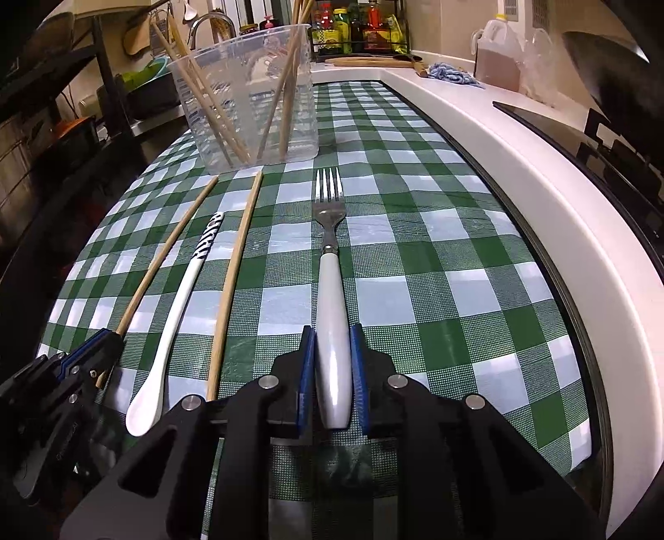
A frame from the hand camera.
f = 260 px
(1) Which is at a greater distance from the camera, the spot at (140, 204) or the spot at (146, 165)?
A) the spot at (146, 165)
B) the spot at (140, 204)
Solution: A) the spot at (146, 165)
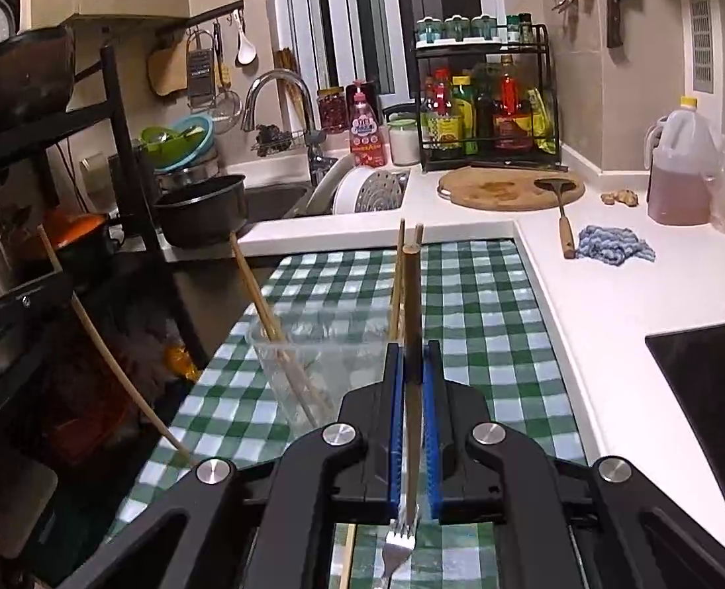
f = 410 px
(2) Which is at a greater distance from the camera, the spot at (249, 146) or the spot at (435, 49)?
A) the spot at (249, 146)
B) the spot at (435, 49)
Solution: A) the spot at (249, 146)
